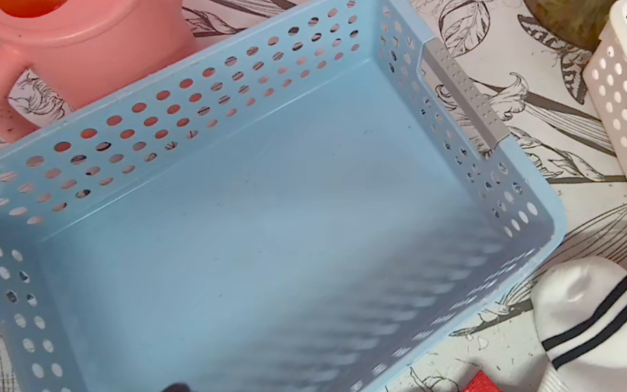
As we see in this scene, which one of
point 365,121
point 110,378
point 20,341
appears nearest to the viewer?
point 20,341

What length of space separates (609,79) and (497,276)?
17.8cm

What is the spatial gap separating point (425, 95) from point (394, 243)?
10.3 centimetres

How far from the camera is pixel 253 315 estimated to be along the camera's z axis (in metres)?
0.34

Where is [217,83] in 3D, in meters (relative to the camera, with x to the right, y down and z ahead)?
(-0.060, -0.071, 0.335)

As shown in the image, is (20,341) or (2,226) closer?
(20,341)

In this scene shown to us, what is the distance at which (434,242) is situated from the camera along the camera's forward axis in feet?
1.11

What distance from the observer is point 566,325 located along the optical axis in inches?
11.31

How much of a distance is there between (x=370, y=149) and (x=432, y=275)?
0.10 metres

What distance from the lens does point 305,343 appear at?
332 millimetres

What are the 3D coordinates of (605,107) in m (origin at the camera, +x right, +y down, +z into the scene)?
(0.233, -0.066, 0.334)

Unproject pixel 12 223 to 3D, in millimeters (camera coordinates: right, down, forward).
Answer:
(-176, 13, 349)

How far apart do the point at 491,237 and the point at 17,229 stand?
307mm

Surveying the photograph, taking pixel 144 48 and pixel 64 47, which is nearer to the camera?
pixel 64 47

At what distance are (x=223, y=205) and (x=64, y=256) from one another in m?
0.10

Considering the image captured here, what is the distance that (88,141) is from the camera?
325mm

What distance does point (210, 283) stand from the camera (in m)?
0.35

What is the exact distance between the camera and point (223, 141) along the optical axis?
38.3 centimetres

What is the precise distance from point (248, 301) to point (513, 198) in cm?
18.7

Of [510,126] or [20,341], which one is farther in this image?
[510,126]

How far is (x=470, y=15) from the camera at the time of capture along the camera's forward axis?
0.40 m

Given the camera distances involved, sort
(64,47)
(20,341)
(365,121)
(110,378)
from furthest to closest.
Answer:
(365,121) → (110,378) → (20,341) → (64,47)

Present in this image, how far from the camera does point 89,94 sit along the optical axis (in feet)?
1.09
